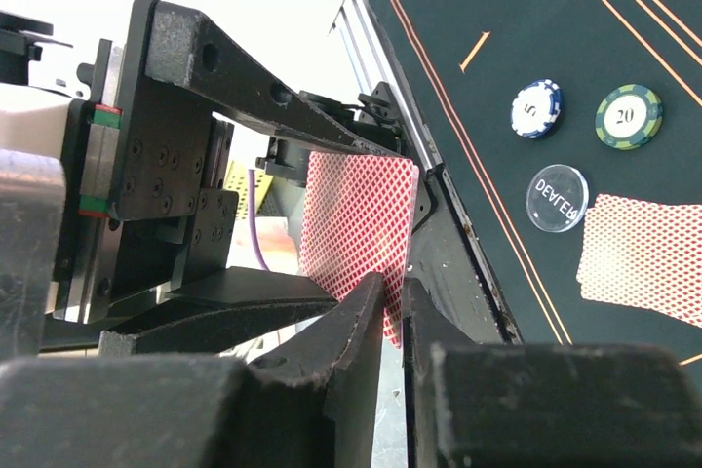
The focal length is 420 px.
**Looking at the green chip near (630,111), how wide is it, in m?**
0.041 m.

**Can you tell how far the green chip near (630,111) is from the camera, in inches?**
10.3 in.

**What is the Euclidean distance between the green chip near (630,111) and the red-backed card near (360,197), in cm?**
19.4 cm.

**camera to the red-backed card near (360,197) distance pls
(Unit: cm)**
16.9 cm.

